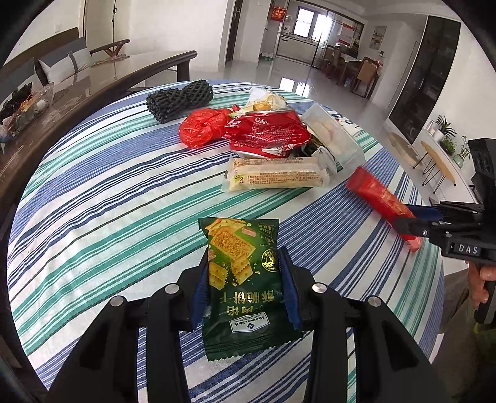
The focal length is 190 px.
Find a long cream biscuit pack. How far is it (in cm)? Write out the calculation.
Location: (274, 177)
Edges: (277, 158), (279, 188)
Span in pixels = sqrt((279 - 277)^2 + (188 - 158)^2) = 30 px
Real span ≈ 2.8 cm
Depth = focal length * real span / span in pixels = 190 * 2.8 / 30 = 17.7 cm
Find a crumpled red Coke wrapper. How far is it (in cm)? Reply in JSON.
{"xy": [268, 135], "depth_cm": 17.6}
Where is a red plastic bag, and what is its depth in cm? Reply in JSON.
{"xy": [201, 127], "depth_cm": 19.4}
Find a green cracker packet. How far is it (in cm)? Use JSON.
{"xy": [242, 285], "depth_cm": 9.6}
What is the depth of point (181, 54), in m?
0.528
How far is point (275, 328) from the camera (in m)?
0.086
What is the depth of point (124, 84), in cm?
32.2
